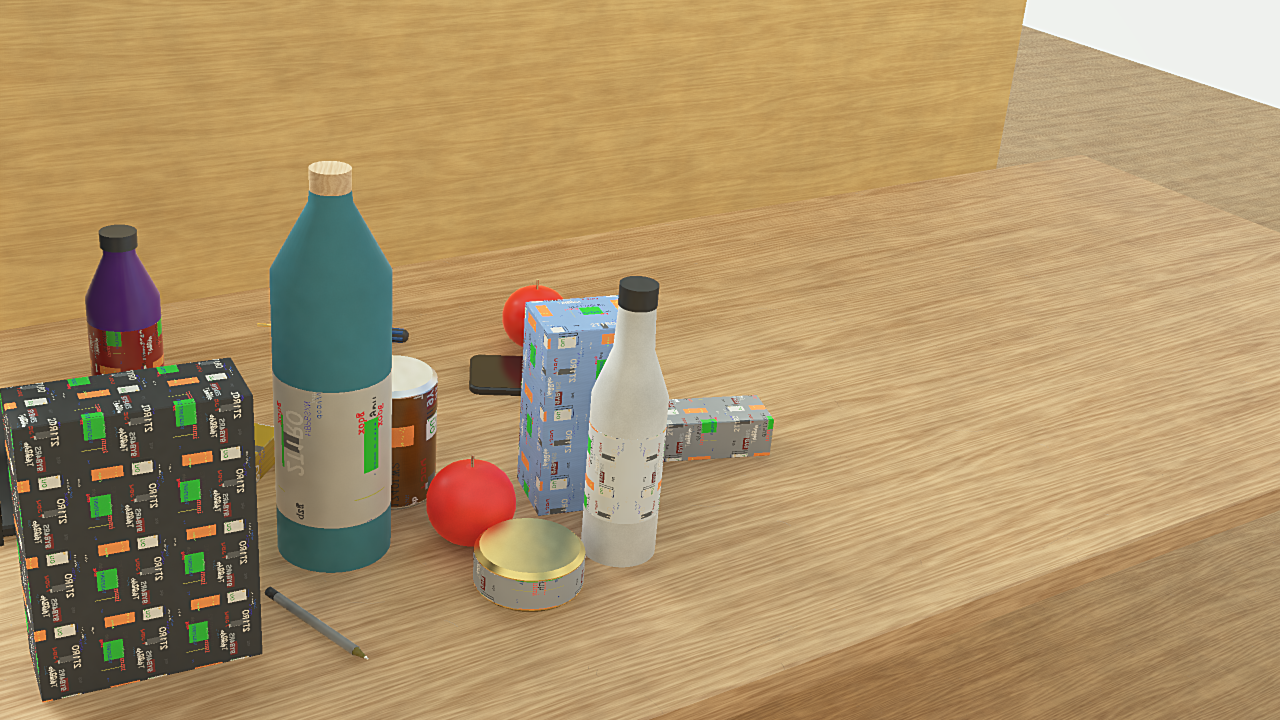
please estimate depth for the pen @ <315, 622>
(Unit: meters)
1.110
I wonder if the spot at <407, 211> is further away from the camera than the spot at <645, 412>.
Yes.
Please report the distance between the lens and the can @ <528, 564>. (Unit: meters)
1.147
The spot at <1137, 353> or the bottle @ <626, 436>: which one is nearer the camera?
bottle @ <626, 436>
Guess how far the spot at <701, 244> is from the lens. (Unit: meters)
1.868
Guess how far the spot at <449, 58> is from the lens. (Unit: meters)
1.863
